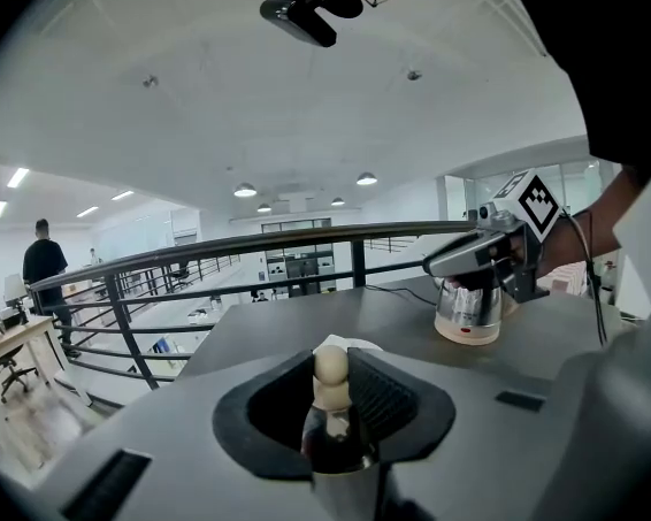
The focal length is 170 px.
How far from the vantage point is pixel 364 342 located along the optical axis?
33.7 centimetres

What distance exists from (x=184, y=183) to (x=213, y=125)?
1.655 metres

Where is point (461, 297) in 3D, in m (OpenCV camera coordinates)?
(0.278, 0.075, 0.298)

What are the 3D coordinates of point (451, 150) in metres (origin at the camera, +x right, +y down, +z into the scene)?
(2.537, -2.240, 2.704)

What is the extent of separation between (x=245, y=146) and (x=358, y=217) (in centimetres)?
499.1

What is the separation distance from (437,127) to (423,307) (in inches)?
166.08

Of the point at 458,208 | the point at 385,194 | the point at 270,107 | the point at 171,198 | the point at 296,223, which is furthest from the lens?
the point at 296,223

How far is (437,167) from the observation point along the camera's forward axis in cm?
319.1

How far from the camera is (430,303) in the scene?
0.482m

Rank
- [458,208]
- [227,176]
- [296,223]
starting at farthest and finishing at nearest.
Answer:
[296,223] > [227,176] > [458,208]

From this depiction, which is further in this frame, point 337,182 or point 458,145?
point 337,182

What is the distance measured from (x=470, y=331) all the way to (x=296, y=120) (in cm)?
414.4

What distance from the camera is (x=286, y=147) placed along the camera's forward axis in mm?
3855

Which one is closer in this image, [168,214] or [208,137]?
[208,137]

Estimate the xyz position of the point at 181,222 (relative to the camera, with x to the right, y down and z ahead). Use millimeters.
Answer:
(-4172, -1102, 4138)

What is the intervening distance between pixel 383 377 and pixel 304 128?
172.17 inches

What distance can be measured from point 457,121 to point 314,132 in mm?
2994

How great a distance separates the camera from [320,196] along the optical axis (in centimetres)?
652.2

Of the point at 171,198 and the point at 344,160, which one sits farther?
the point at 344,160

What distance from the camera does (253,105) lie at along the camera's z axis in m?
2.324

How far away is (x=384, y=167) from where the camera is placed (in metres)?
4.774

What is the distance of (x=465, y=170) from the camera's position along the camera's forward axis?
9.735 feet

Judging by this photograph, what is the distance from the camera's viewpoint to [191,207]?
3903 millimetres
